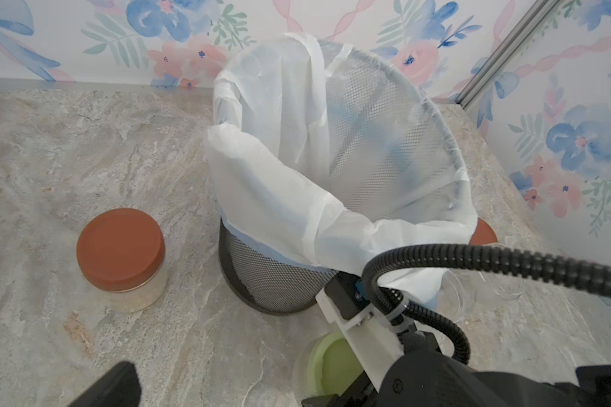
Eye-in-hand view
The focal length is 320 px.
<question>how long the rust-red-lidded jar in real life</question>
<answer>Best guess, 12 centimeters.</answer>
